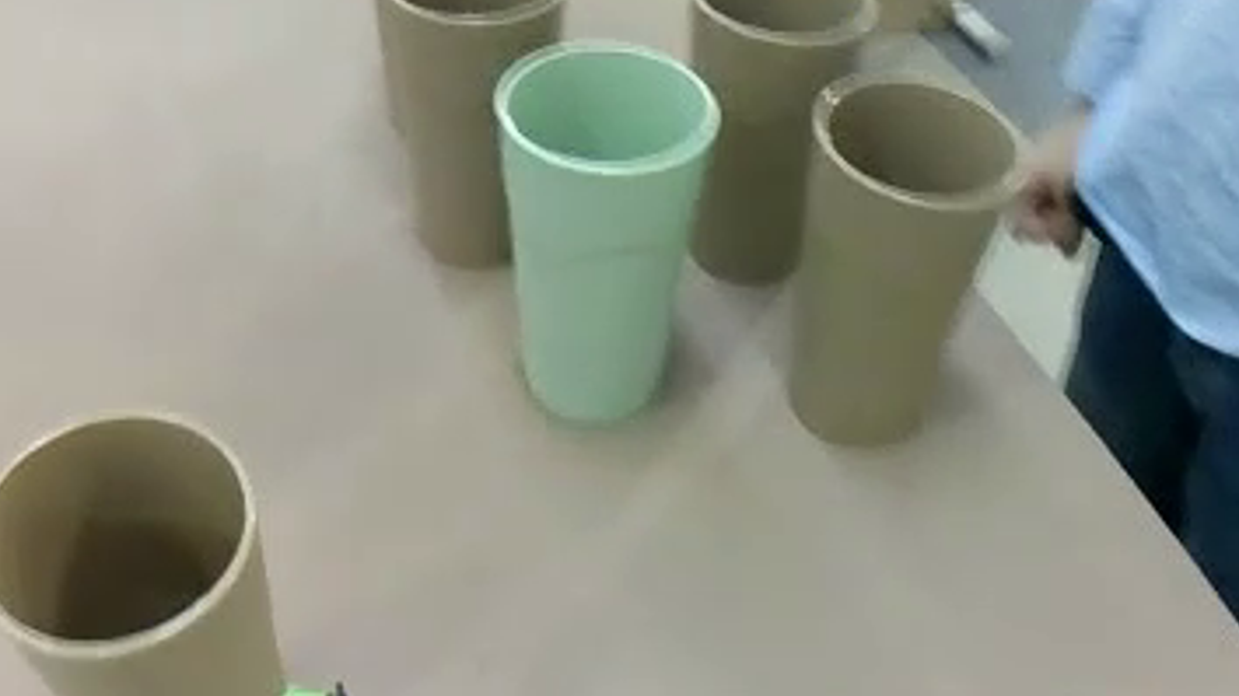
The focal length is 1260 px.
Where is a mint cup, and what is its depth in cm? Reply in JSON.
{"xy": [607, 124], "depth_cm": 54.8}
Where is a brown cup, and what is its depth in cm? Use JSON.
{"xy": [785, 19], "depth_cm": 60.7}
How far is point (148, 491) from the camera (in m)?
0.40
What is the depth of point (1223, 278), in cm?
62.1
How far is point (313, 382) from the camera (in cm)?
60.9
